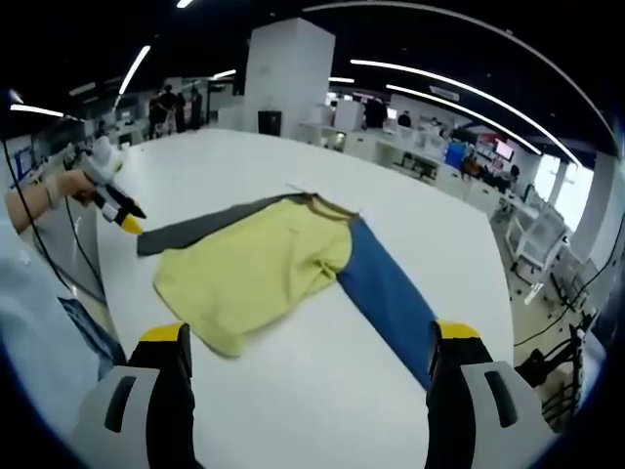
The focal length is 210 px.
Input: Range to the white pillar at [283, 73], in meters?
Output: 2.353 m
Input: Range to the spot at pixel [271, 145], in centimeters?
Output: 110.7 cm
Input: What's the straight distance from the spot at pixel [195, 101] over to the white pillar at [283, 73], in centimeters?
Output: 331.3 cm
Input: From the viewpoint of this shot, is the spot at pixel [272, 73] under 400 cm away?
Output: yes
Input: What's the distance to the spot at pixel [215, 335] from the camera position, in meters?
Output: 0.216 m
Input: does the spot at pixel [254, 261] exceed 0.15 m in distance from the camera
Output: yes
